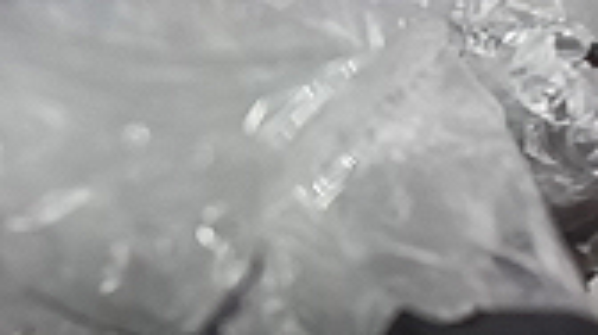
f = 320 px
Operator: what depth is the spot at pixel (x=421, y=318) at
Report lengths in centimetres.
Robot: Approx. 6.9 centimetres
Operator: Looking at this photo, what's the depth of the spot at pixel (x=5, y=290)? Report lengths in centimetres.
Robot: Approx. 12.6 centimetres
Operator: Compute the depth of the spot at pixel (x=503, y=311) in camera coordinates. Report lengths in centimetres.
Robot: Approx. 6.4 centimetres
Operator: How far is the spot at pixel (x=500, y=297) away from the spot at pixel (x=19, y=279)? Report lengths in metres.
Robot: Approx. 0.201 metres
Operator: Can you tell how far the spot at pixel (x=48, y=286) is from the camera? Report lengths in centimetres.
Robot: Approx. 13.5 centimetres
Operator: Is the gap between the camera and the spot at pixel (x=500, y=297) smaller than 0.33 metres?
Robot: Yes
